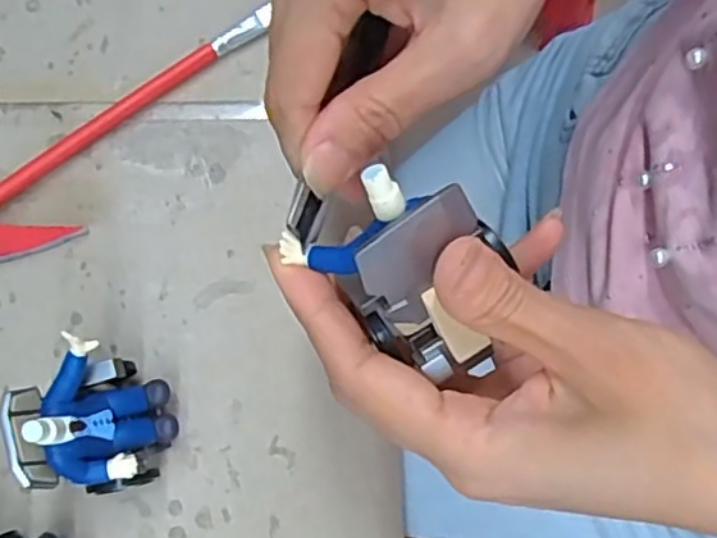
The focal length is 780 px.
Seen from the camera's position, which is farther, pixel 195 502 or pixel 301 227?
pixel 195 502

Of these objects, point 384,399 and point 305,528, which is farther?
point 305,528

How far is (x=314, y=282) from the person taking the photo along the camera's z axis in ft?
0.721

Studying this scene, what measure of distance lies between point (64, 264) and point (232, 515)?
0.126 m

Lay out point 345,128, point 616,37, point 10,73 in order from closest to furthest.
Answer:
point 345,128
point 10,73
point 616,37

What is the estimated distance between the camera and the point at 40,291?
32.2 centimetres

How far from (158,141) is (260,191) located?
50mm

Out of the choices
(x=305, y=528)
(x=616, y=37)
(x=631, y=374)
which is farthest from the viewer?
(x=616, y=37)

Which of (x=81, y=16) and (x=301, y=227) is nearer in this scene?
(x=301, y=227)

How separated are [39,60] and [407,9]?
199mm

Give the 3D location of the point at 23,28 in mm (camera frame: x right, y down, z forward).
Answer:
(-150, -106, 352)

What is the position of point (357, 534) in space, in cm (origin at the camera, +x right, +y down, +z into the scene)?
(0.0, 10.5, 30.2)

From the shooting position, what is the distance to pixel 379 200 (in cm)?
20.5

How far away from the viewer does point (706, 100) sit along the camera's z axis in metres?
0.302

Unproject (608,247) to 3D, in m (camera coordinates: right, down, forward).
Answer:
(0.114, -0.009, 0.362)

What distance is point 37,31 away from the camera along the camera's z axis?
1.151ft

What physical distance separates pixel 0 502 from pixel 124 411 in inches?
2.69

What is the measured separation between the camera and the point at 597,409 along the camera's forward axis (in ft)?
0.643

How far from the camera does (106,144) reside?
0.336m

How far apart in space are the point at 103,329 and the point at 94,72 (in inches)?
4.52

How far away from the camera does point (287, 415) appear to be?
1.021 ft

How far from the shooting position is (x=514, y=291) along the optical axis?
0.206 metres
